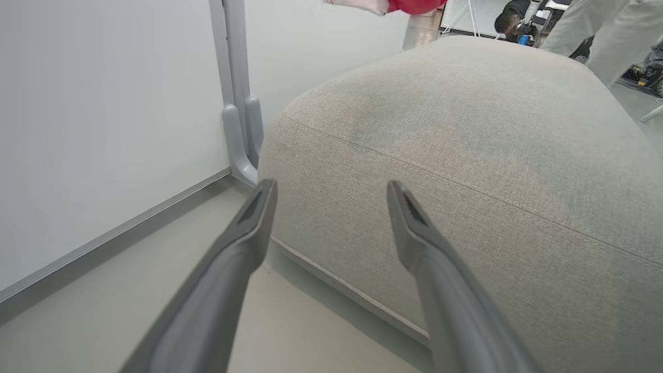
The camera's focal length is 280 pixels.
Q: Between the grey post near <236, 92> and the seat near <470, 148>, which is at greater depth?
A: grey post
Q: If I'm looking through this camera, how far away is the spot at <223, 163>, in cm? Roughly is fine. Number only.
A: 68
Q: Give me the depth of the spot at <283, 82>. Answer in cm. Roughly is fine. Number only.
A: 75
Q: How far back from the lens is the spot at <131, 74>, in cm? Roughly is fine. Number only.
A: 44
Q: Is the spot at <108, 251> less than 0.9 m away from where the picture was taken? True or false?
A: True.
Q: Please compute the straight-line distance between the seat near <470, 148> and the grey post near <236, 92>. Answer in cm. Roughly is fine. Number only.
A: 53
